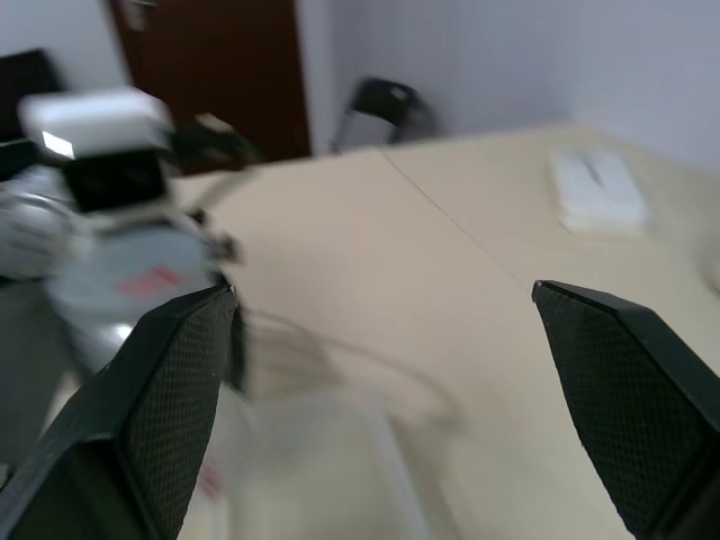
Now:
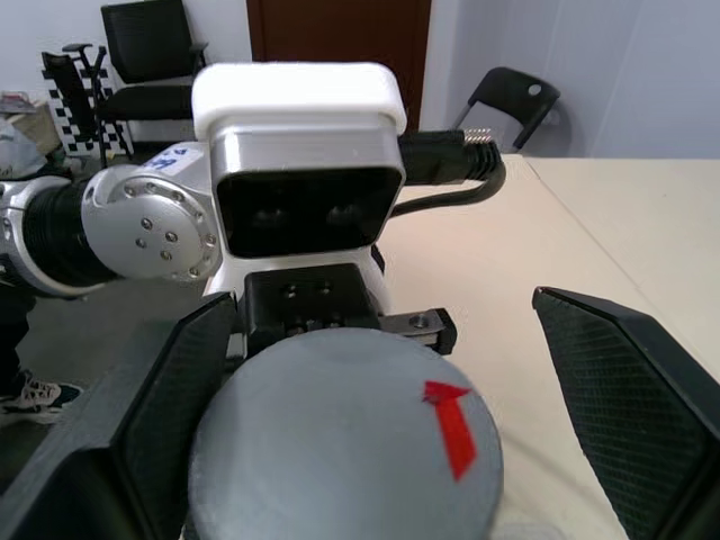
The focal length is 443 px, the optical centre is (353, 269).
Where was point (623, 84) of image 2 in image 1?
[463, 79]
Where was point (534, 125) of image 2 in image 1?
[404, 124]
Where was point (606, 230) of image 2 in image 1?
[441, 193]
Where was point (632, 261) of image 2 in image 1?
[459, 212]
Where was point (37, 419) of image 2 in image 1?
out of view
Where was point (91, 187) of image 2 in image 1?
out of view
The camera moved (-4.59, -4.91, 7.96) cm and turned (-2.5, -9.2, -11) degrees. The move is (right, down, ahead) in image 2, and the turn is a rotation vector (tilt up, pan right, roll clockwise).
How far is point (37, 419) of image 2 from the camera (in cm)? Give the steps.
Match in image 1: out of view, so can't triangulate
Estimated depth: about 108.8 cm
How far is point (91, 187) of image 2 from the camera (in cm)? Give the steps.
Match in image 1: out of view, so can't triangulate
Estimated depth: about 20.1 cm
